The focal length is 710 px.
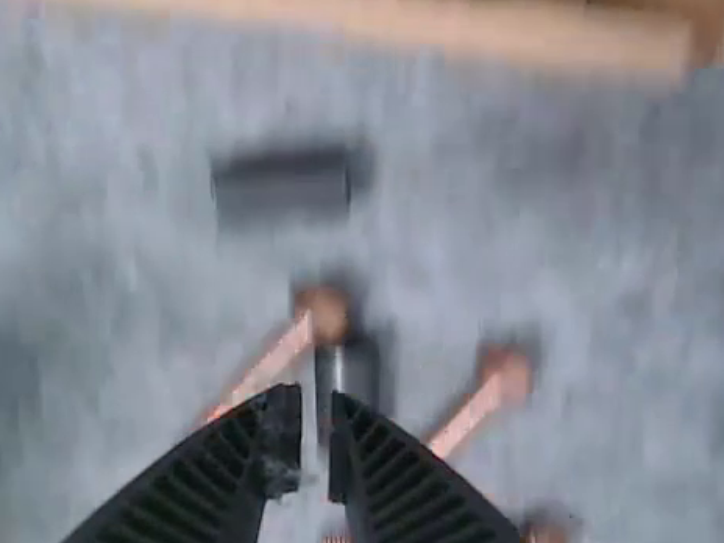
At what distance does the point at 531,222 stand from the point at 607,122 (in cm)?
3.2

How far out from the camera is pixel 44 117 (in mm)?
183

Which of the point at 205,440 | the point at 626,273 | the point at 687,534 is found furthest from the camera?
the point at 687,534

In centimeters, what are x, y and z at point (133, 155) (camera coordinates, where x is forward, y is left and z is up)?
(18.6, 6.0, 3.1)

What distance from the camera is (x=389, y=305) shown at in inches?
7.87

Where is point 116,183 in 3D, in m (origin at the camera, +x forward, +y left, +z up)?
(0.188, 0.066, 0.024)

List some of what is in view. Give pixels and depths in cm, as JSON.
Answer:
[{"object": "mid-tabletop bolt", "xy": [272, 361], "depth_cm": 19.6}]

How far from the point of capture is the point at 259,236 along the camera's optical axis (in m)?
0.19

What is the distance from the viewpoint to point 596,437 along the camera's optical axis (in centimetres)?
21.3

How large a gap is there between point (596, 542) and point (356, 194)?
13.2 cm

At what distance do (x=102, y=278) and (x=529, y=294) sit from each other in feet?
0.39

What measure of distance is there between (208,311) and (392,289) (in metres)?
0.05

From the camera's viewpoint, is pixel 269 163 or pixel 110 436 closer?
pixel 269 163

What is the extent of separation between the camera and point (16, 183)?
187mm

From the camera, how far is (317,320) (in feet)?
0.61

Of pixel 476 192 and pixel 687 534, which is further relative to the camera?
pixel 687 534

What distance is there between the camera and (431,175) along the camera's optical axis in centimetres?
19.1

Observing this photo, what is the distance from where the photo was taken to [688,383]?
0.684 feet
